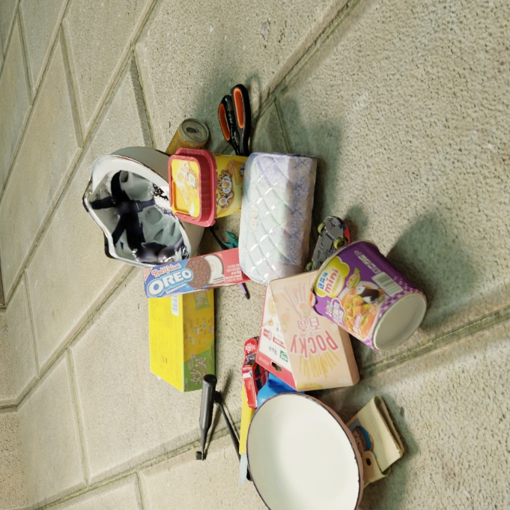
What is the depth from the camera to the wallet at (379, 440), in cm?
88.0
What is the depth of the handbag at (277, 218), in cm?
100.2
